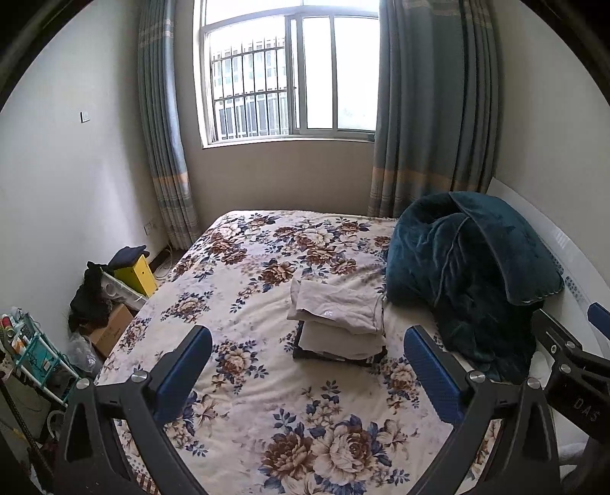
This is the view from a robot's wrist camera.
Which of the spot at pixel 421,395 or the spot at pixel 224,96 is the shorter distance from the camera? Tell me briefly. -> It's the spot at pixel 421,395.
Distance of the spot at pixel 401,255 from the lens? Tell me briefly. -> About 0.633 meters.
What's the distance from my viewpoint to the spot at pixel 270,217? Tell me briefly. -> The depth is 1.046 meters.
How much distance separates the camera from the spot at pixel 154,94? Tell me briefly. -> The spot at pixel 154,94 sits about 0.778 meters away.
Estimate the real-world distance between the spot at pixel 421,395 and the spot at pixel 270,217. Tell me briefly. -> Just about 0.911 meters.
